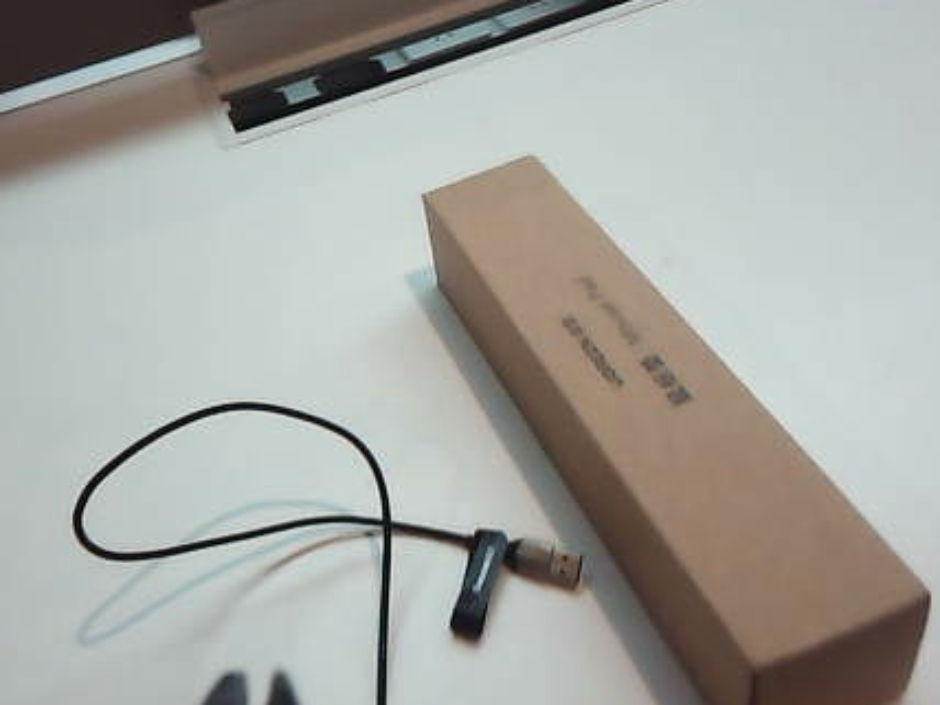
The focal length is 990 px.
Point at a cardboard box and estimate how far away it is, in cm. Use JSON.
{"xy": [789, 611], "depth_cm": 32.6}
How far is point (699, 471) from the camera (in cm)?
37.3
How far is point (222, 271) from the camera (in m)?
0.620
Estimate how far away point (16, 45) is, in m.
0.780
